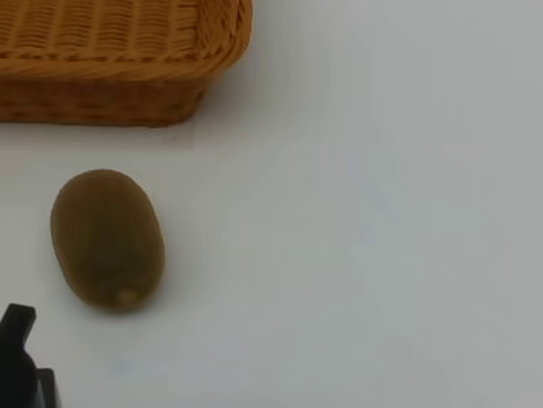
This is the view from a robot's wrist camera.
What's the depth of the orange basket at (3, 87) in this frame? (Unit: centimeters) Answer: 51.5 cm
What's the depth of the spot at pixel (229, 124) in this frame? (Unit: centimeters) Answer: 56.8 cm
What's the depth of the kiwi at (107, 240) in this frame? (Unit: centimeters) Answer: 44.0 cm
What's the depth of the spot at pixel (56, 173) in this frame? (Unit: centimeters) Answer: 53.2 cm
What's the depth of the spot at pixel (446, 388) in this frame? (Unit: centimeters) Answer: 43.7 cm
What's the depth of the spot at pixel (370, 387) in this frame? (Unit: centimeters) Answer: 43.5 cm
